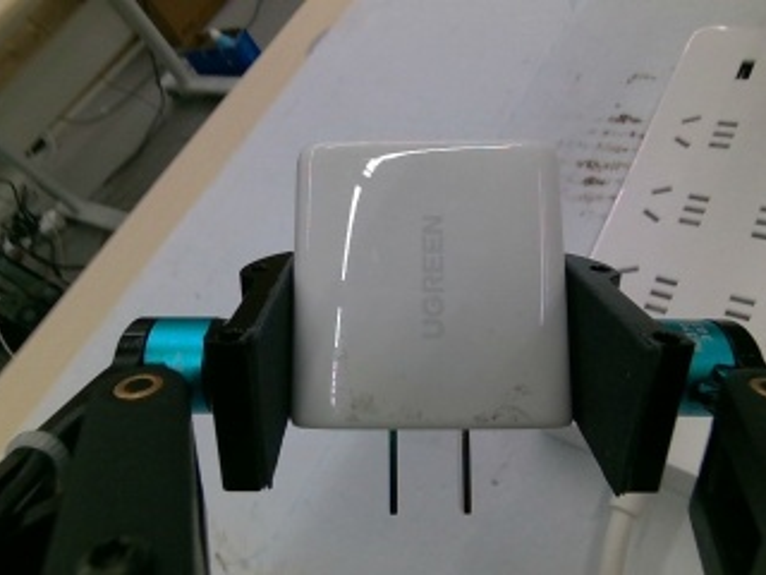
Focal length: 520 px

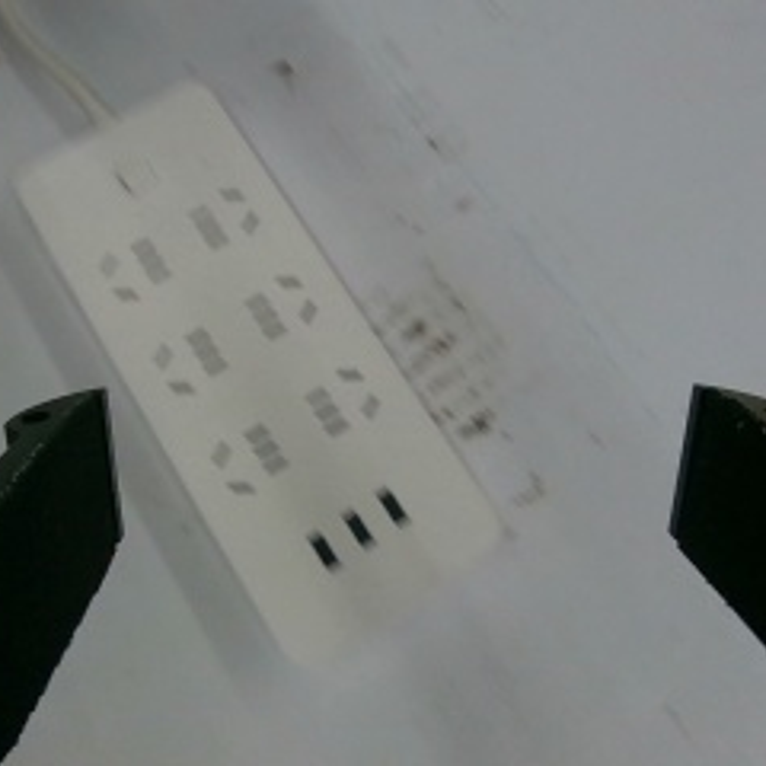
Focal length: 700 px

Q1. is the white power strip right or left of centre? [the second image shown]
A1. left

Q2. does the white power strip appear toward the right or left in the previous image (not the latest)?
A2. right

